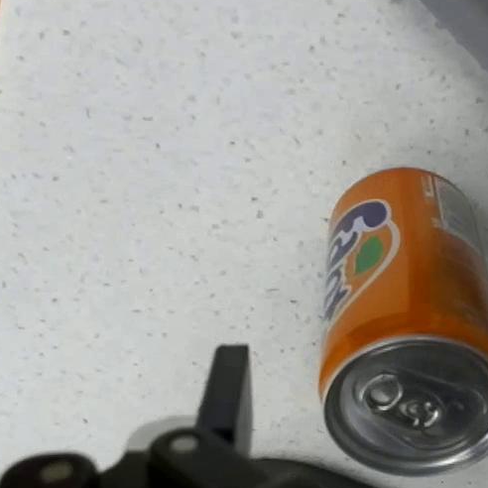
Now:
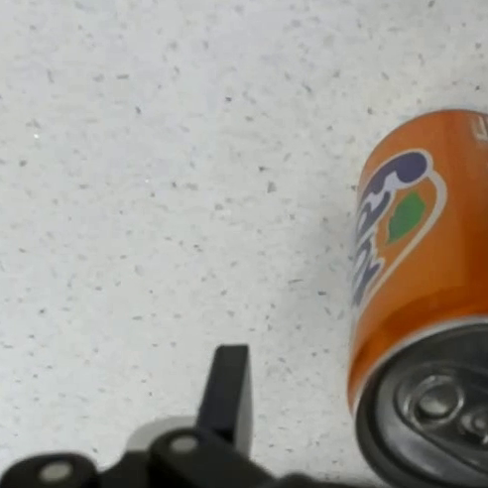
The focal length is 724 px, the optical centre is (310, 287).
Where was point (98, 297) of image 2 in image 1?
[105, 291]
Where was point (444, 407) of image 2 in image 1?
[388, 397]
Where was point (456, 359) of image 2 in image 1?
[399, 363]
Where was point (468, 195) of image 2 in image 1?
[415, 242]
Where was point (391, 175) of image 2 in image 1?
[358, 218]
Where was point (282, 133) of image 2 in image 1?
[273, 173]
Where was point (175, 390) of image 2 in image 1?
[162, 373]
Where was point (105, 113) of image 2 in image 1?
[130, 145]
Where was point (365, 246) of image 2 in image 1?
[336, 273]
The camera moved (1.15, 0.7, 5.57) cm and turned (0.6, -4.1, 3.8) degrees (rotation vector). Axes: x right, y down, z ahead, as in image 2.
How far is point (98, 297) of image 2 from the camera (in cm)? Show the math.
Same point in image 1: (105, 291)
Lens distortion: small
Corrected for the turn = (105, 291) rotated by (-0.6, 4.1, -3.8) degrees = (161, 310)
Parallax in x = 161 - 98 = 63 px
Pixels from centre = 161 - 310 = -149 px
Depth = (focal length * move right - pixels from centre * move ahead) / parallax = (724 * 1.15 - (-149) * 5.57) / 63 = (832.6 - (-829.93)) / 63 = 1662.53 / 63 = 26.4 cm
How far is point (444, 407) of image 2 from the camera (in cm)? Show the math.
Same point in image 1: (388, 397)
Lens distortion: small
Corrected for the turn = (388, 397) rotated by (-0.6, 4.1, -3.8) degrees = (449, 399)
Parallax in y = 399 - 407 = -8 px, too small to triangulate
Depth ≈ 14.5 cm
